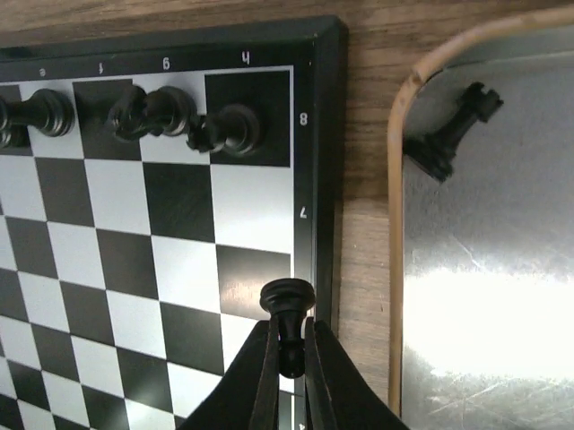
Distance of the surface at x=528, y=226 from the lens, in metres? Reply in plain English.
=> Measured from the camera, the surface at x=528, y=226 is 0.111 metres away.
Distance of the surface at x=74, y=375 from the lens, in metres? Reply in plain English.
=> Measured from the camera, the surface at x=74, y=375 is 0.197 metres away.
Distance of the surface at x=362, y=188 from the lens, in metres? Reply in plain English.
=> Measured from the camera, the surface at x=362, y=188 is 0.130 metres away.
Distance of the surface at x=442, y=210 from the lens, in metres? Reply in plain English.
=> Measured from the camera, the surface at x=442, y=210 is 0.119 metres away.
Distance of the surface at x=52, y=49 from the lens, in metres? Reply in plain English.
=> Measured from the camera, the surface at x=52, y=49 is 0.142 metres away.
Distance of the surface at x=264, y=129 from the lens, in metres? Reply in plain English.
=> Measured from the camera, the surface at x=264, y=129 is 0.119 metres away.
